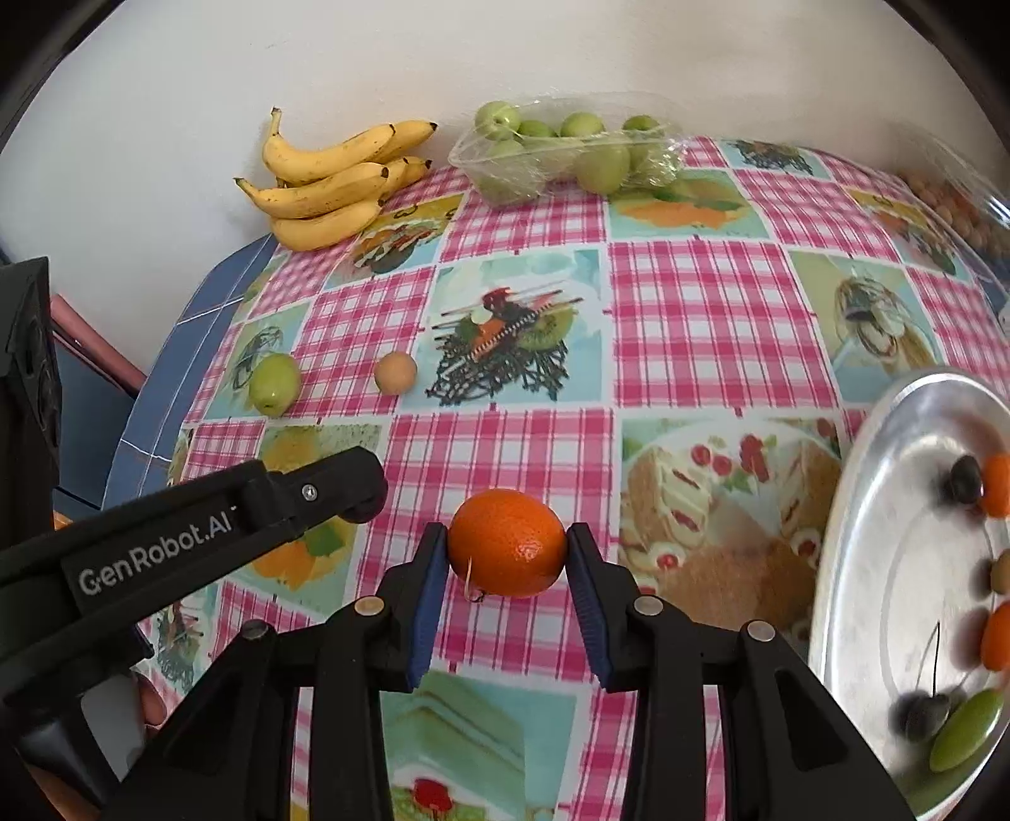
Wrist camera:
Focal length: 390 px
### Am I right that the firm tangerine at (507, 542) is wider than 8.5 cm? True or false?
False

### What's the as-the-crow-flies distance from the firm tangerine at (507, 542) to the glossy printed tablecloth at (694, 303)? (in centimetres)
16.8 cm

